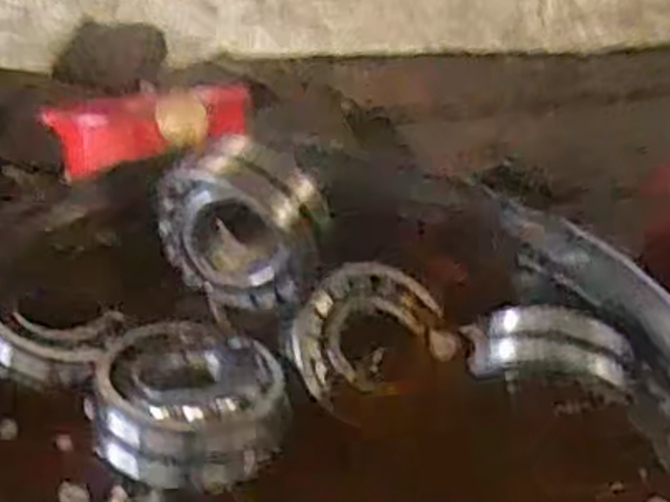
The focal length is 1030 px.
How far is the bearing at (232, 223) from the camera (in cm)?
66.4
